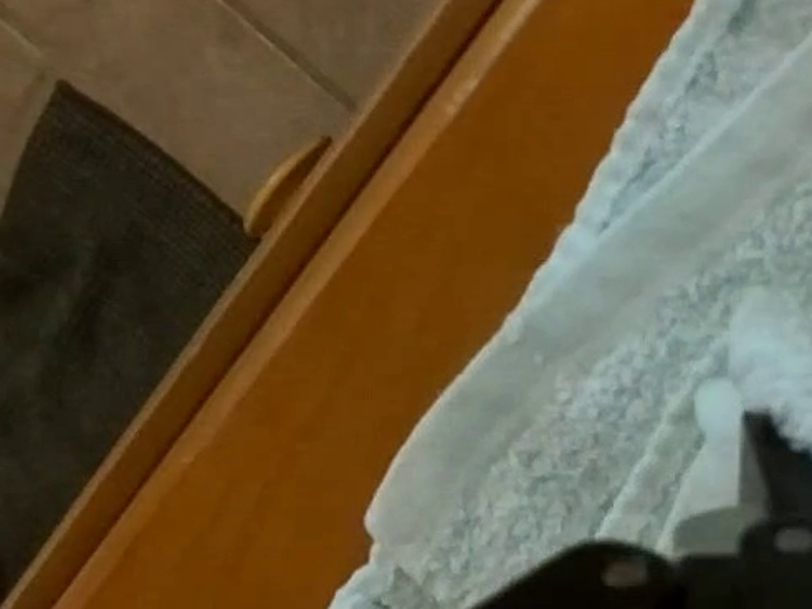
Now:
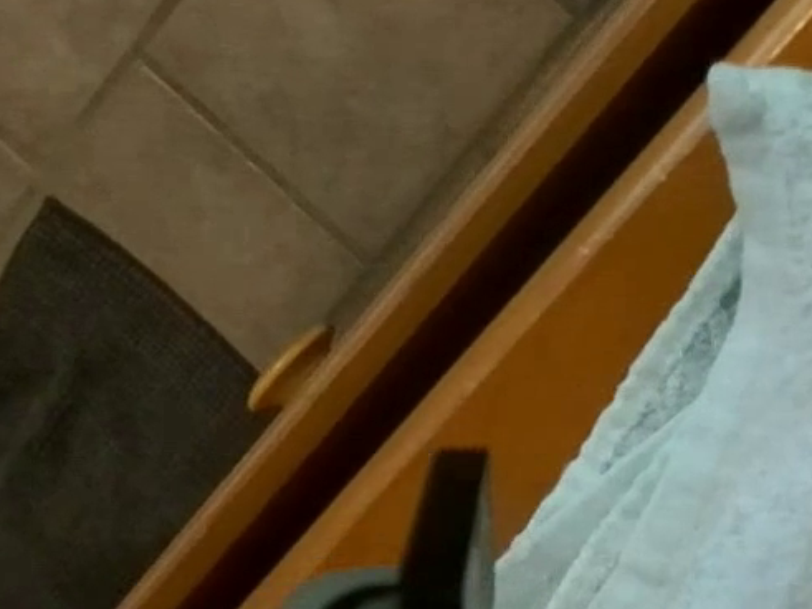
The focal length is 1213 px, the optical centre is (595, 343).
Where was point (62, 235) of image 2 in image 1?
[76, 121]
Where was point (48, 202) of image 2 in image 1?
[60, 87]
